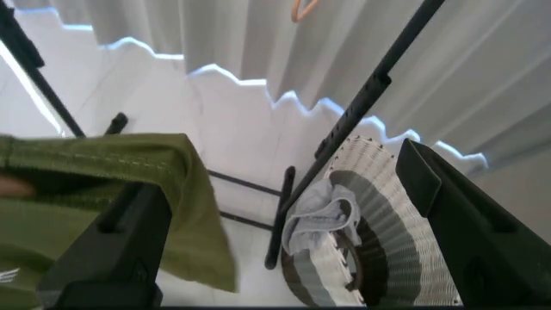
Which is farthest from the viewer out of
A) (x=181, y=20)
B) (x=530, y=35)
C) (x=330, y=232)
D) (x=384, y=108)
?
(x=384, y=108)

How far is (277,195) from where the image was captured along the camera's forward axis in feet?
3.65

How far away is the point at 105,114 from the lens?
1122 millimetres

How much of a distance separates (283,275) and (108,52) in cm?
122.8

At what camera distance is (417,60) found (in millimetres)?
1060

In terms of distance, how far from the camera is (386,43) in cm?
102.7

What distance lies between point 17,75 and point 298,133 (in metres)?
1.18

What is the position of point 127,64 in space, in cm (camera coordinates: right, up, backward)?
(-66.4, 40.9, -125.9)

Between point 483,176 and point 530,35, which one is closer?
point 530,35

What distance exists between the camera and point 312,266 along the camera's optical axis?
0.69m

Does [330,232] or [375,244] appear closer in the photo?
[330,232]

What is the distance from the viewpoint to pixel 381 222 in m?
0.90

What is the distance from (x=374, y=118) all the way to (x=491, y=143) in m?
0.57

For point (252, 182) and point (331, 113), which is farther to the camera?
point (331, 113)

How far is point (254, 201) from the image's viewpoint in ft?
3.55

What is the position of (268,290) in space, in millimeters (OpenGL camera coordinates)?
(-20, -465, -945)

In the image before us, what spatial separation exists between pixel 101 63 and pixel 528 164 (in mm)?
1862

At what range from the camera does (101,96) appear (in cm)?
115.7

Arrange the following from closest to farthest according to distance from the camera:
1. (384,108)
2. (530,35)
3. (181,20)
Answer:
(530,35) → (181,20) → (384,108)

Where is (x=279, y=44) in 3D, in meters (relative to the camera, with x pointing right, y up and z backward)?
(0.022, 0.447, -1.132)

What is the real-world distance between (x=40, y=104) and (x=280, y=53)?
0.97 metres

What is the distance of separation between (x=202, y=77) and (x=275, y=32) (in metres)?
0.42

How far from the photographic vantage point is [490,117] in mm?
1189
